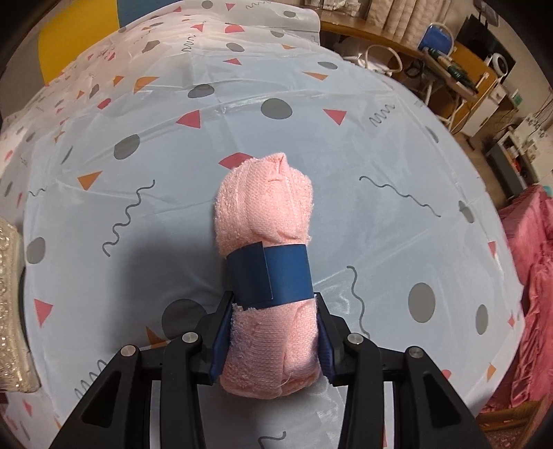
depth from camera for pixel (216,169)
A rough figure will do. 15 cm
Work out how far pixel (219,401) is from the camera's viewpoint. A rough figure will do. 10 cm
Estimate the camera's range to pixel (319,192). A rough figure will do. 15 cm
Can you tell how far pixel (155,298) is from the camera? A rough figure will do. 12 cm
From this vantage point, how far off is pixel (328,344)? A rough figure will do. 8 cm
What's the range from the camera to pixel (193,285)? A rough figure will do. 12 cm
